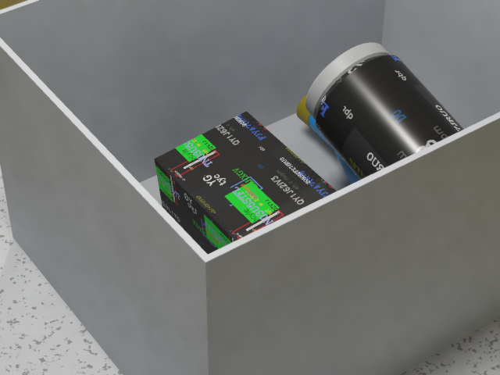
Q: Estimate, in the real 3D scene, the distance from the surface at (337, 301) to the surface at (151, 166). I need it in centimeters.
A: 31.6
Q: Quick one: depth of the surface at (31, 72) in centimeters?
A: 83.0
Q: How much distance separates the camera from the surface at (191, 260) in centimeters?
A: 71.1
